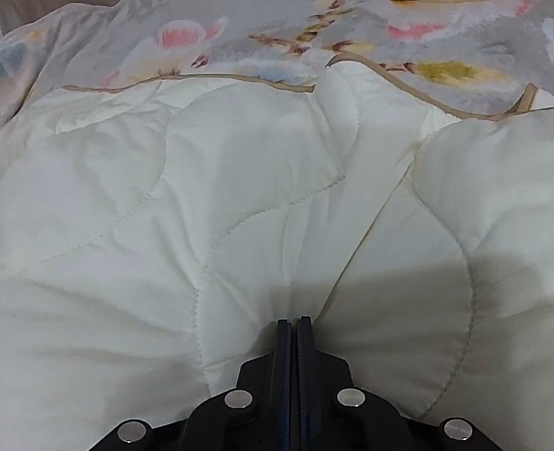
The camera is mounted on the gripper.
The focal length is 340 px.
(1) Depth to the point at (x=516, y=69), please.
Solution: 7.3 in.
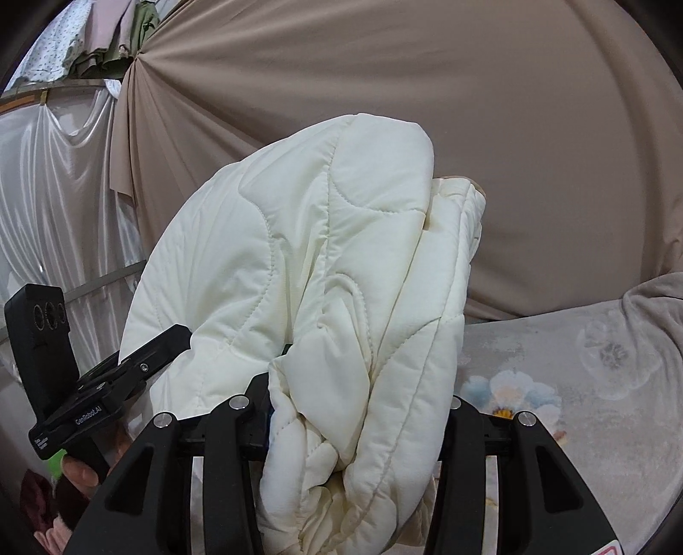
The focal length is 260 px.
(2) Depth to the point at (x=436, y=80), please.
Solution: 12.7 in.
